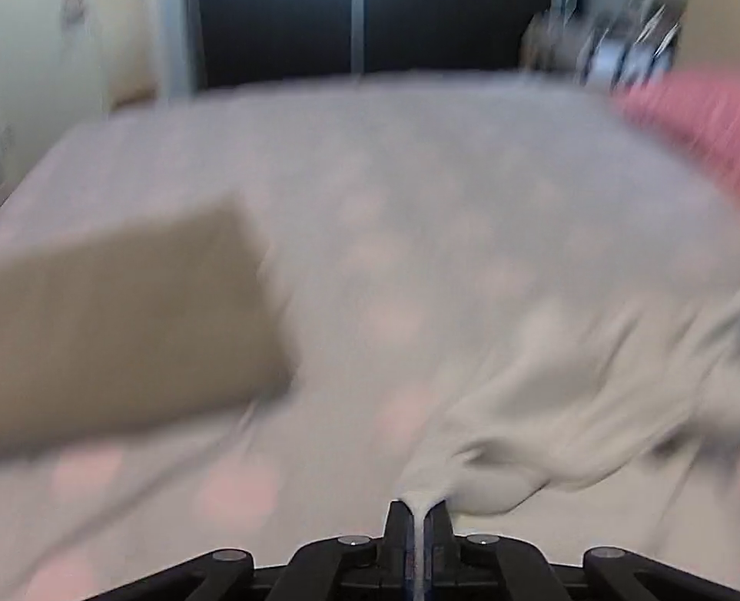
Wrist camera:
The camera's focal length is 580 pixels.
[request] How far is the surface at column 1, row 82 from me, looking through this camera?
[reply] It's roughly 69.2 in from the lens.
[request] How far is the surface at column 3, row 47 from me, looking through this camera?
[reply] It's roughly 65.9 in from the lens.
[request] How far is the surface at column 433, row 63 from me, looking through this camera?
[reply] It's roughly 89.1 in from the lens.
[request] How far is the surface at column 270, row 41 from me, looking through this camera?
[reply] It's roughly 82.8 in from the lens.
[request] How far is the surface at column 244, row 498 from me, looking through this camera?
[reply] It's roughly 18.2 in from the lens.
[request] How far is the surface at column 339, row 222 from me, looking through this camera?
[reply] It's roughly 33.8 in from the lens.
